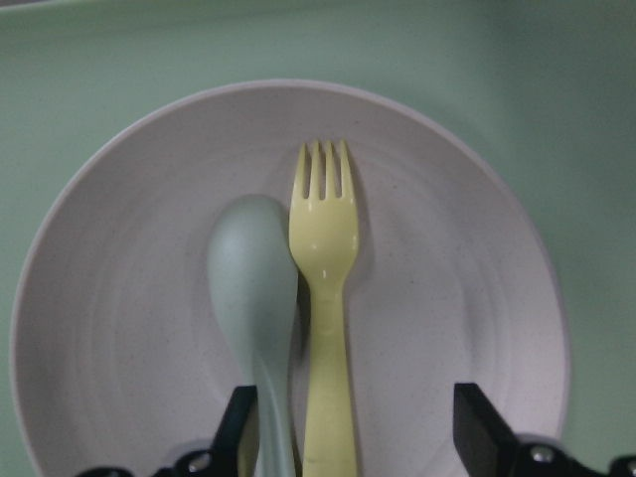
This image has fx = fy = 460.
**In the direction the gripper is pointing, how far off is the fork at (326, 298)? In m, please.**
0.021 metres

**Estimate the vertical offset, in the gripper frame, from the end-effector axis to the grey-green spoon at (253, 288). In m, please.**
0.039 metres up

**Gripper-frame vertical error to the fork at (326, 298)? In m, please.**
0.033 metres up

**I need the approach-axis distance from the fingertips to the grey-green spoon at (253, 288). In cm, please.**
1.3 centimetres

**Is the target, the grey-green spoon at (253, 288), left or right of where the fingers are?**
left

